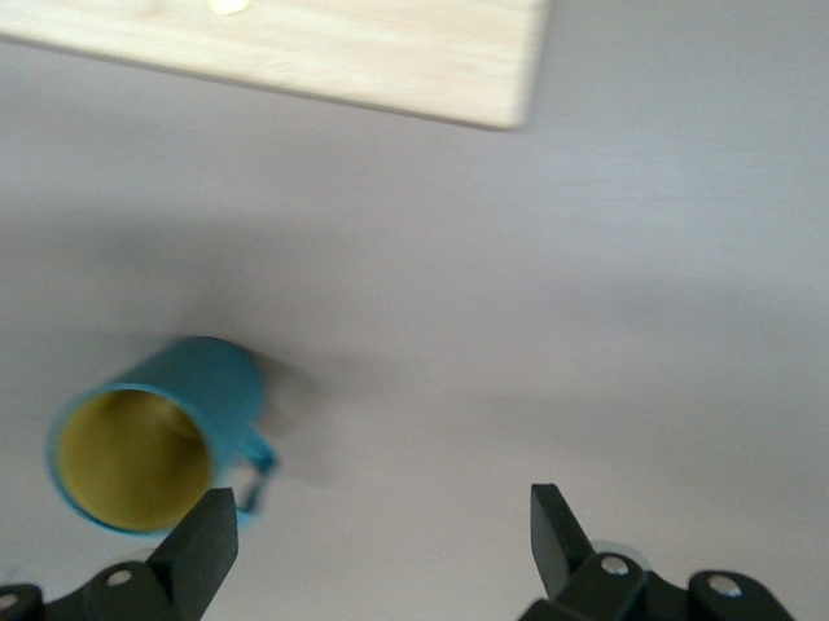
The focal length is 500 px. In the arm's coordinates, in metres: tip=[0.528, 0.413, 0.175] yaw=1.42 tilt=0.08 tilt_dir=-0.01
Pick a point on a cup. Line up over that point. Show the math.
Cup: at (139, 445)
Spot straight below the gripper: (395, 352)
Gap right in the image ≈ -0.150 m
Gap up in the image ≈ -0.042 m
Image right, in the arm's axes = (cos(yaw), sin(yaw)) = (cos(1.42), sin(1.42)) = (0.150, 0.989)
Image up, in the arm's axes = (-sin(yaw), cos(yaw)) = (-0.989, 0.150)
Move = gap right × image right + gap up × image up = -0.150 × (0.150, 0.989) + (-0.042) × (-0.989, 0.150) = (0.019, -0.155) m
New position = tip + move = (0.528, 0.413) + (0.019, -0.155) = (0.547, 0.258) m
Distance to move = √(0.019² + (-0.155)²) = 0.156 m
Already lined up (within 0.02 m)? 0.156 ≥ 0.02, so no
